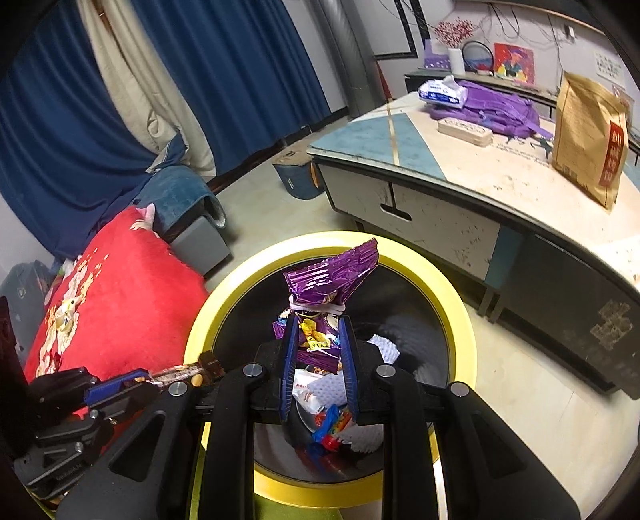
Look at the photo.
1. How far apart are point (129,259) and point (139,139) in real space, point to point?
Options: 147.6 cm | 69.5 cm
147.6 cm
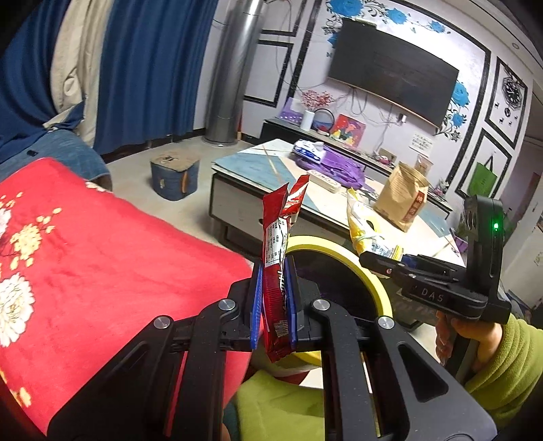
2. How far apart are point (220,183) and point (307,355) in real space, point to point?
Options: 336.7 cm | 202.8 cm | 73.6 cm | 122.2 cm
73.6 cm
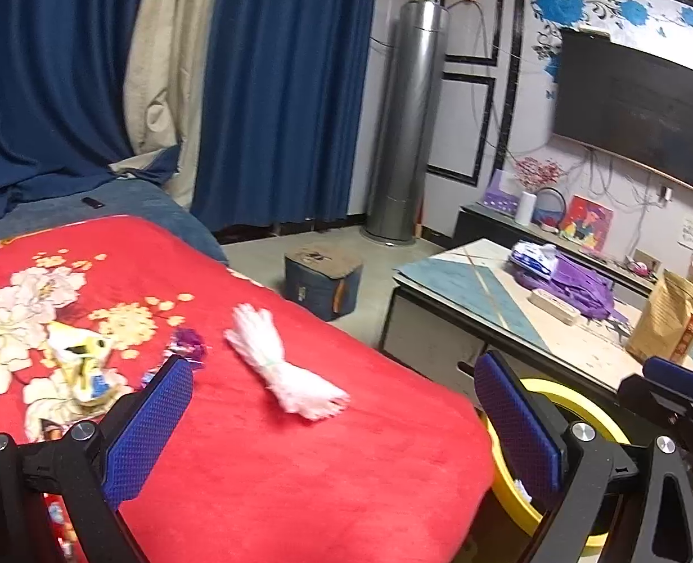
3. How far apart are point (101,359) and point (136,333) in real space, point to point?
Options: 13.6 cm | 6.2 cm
6.2 cm
